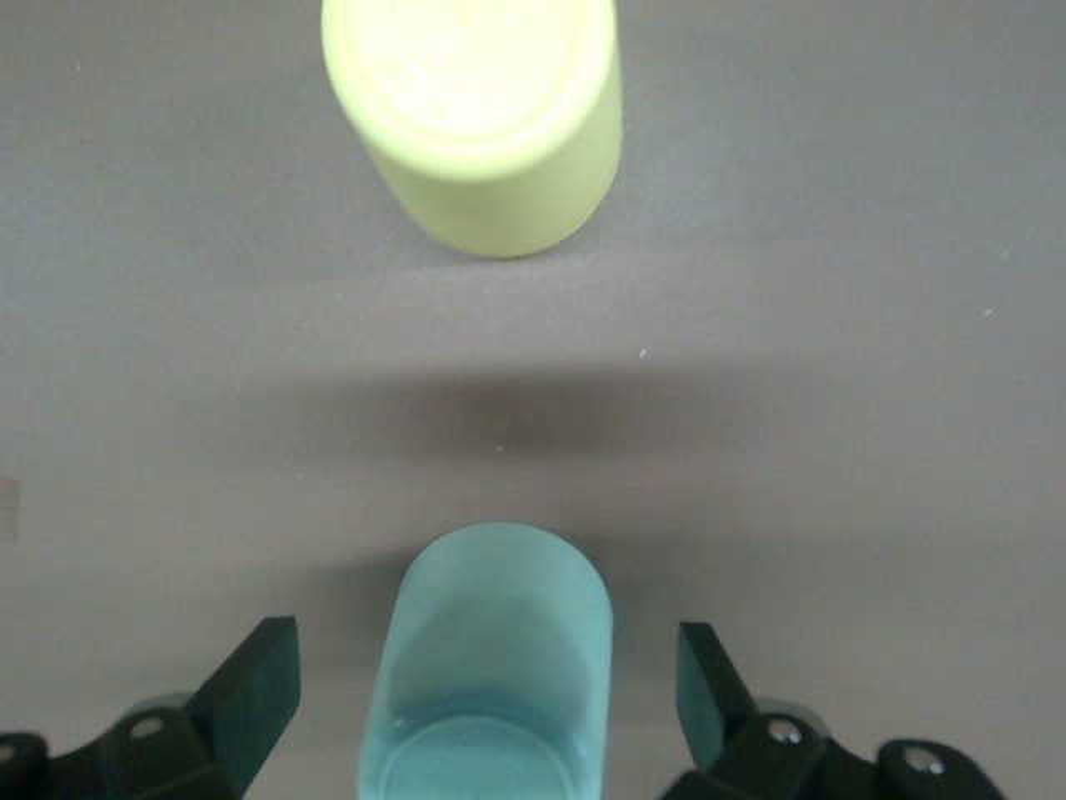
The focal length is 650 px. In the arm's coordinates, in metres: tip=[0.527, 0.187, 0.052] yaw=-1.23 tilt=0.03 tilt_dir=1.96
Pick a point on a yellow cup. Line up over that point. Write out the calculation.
Yellow cup: at (483, 104)
Going straight down, the gripper lands at: (494, 637)
Error right in the picture ~ 0.003 m
Error up in the picture ~ 0.120 m
Picture right, in the arm's axes = (cos(yaw), sin(yaw)) = (cos(-1.23), sin(-1.23)) = (0.334, -0.942)
Picture up, in the arm's axes = (-sin(yaw), cos(yaw)) = (0.942, 0.334)
Move = error right * picture right + error up * picture up = 0.003 * (0.334, -0.942) + 0.120 * (0.942, 0.334) = (0.114, 0.037) m
Goal = tip + move = (0.527, 0.187) + (0.114, 0.037) = (0.641, 0.224) m
Distance to move = sqrt(0.114**2 + 0.037**2) = 0.120 m
Lined up before the move (within 0.02 m)? 0.120 >= 0.02, so no
